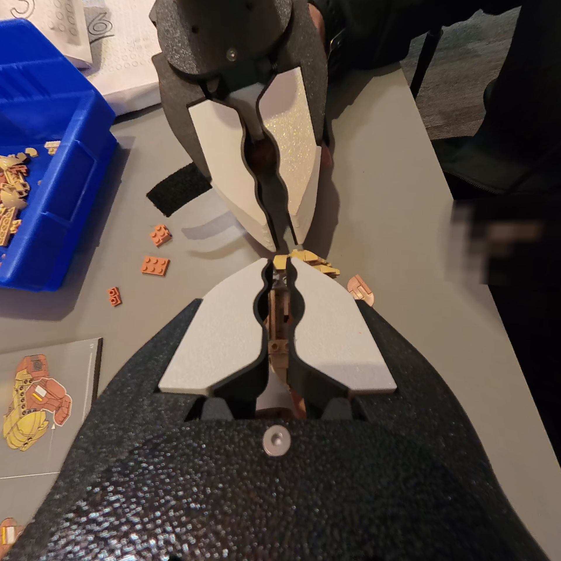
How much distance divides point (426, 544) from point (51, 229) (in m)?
0.284

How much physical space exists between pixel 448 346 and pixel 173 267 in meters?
0.230

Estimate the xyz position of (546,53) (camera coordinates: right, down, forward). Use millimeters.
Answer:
(201, -171, 178)

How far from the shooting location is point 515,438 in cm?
14.4

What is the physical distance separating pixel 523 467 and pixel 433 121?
1.551 m

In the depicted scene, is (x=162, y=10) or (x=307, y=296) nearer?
(x=307, y=296)

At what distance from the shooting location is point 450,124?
1185 mm

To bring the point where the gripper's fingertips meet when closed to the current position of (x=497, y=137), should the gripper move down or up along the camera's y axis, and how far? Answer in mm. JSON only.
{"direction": "up", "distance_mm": 131}

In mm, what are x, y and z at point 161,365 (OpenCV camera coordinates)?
(-34, 25, 68)

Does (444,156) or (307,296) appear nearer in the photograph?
(307,296)

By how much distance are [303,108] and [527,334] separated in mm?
260

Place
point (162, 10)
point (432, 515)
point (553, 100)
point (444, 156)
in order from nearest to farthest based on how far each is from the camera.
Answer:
point (432, 515) → point (162, 10) → point (553, 100) → point (444, 156)

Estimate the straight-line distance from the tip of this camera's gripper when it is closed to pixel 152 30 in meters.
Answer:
0.338

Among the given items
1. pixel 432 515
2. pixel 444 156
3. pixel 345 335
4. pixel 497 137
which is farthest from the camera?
pixel 444 156

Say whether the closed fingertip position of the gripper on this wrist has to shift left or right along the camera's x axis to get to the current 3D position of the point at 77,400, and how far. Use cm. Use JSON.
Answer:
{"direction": "left", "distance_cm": 16.0}

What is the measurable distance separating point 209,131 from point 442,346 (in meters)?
0.205

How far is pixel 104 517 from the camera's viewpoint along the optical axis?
3.9 cm

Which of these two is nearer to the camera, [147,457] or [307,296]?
[147,457]

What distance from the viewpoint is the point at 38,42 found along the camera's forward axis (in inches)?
7.85

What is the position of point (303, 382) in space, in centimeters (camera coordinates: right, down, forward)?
(0.7, 3.0, 7.0)

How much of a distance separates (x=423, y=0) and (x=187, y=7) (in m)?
0.233

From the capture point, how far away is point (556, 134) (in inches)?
6.98

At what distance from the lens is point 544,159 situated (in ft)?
0.599

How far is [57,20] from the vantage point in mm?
240

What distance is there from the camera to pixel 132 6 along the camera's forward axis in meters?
0.280

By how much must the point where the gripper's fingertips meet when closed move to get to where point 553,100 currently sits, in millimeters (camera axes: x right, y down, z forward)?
(206, -124, 34)

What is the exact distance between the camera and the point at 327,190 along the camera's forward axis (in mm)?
218
